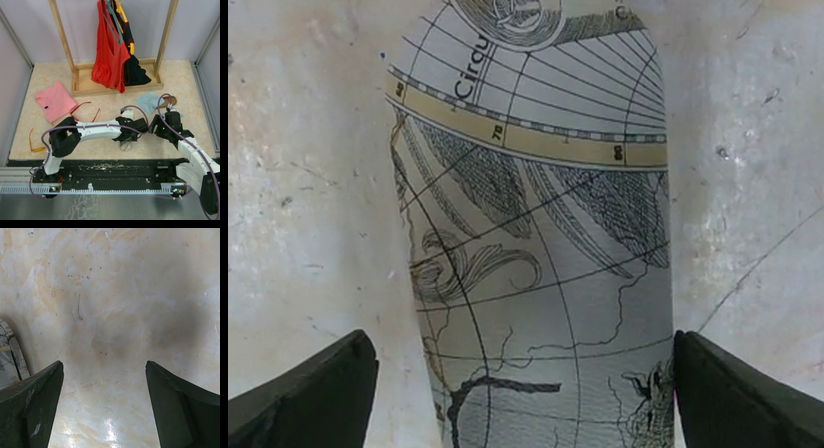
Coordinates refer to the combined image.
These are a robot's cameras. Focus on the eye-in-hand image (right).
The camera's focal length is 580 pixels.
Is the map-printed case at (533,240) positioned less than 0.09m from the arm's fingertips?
yes
